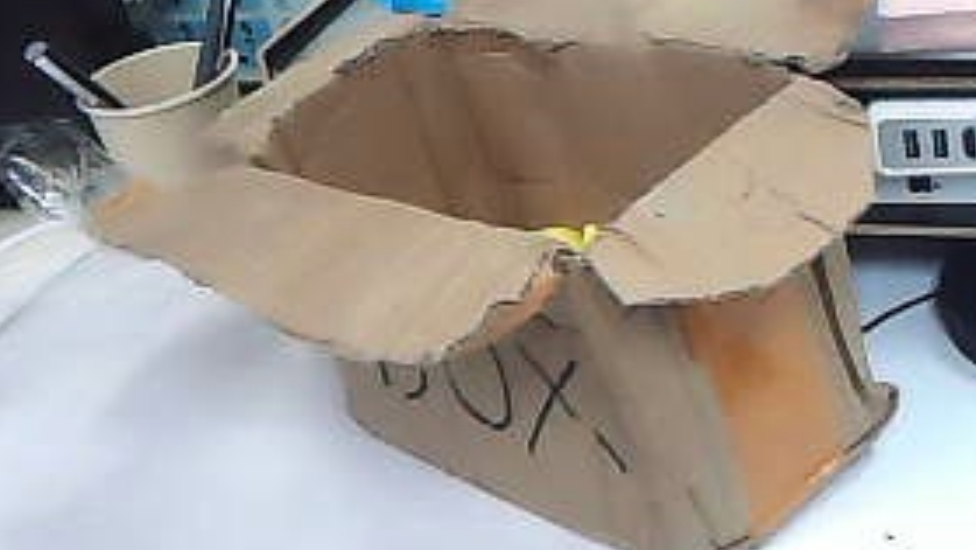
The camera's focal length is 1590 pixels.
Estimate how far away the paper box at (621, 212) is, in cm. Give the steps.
Actual size ≈ 24.3 cm
Edges: (382, 40), (890, 406)
Size in the image = √((890 − 382)² + (406 − 40)²) = 626 px
Distance from the camera = focal length × actual size / size in the image = 1590 × 24.3 / 626 = 61.7 cm
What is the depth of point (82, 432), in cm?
66.9
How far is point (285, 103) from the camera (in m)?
0.60
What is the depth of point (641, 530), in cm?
53.6
